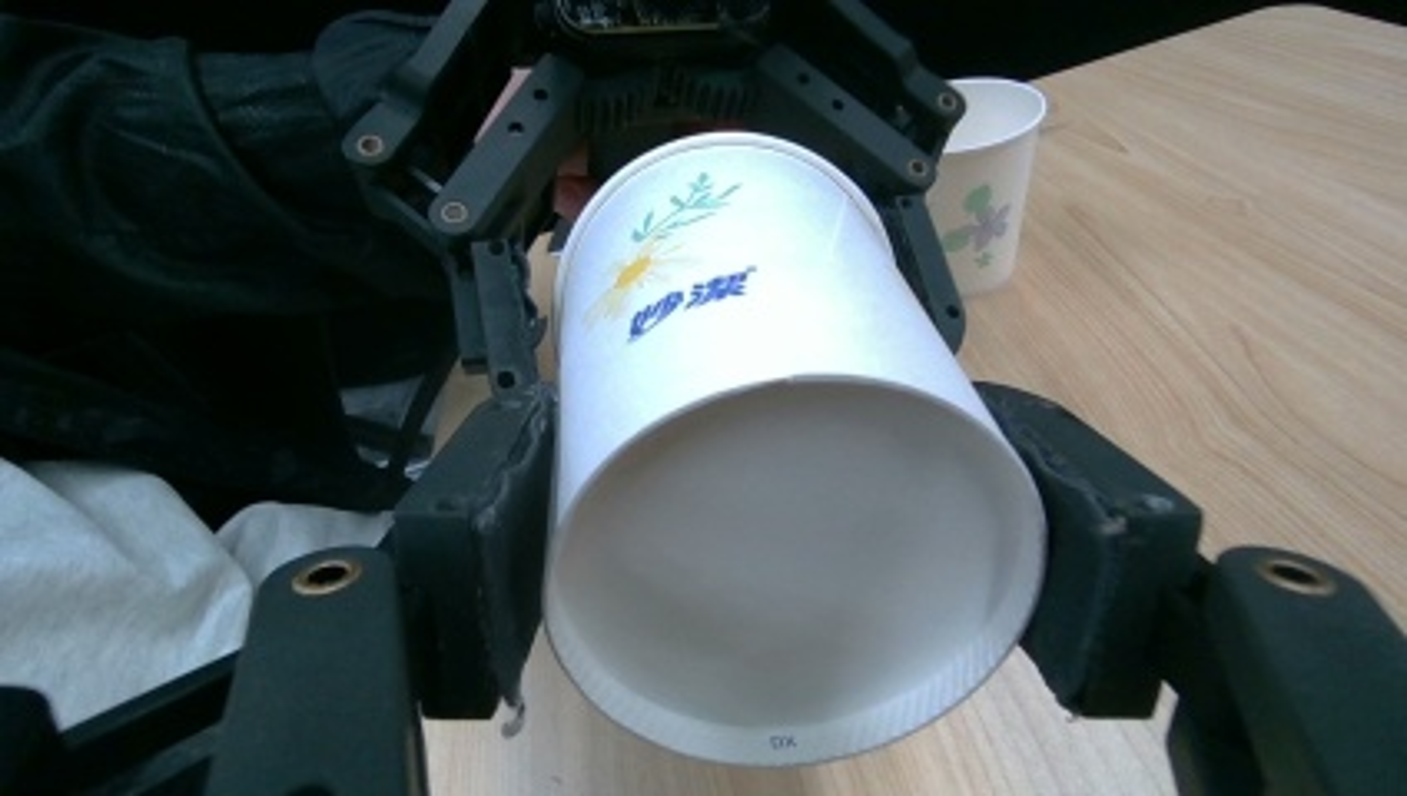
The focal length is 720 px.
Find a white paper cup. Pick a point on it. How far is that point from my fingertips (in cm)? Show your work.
Where the fingertips would meet: pixel (758, 452), depth ≈ 11.2 cm
White paper cup: pixel (798, 548), depth ≈ 7.7 cm
Forward = object depth - fingertip depth = 7.7 - 11.2 = -3.5 cm
Right of the fingertips ≈ 0.1 cm
Down from the fingertips ≈ 0.8 cm
Straight-line distance = sqrt(forward^2 + right^2 + down^2) = sqrt((-3.5)^2 + 0.1^2 + 0.8^2) = 3.6 cm
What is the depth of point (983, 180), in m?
0.296
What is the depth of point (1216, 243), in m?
0.326
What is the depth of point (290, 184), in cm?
26.3
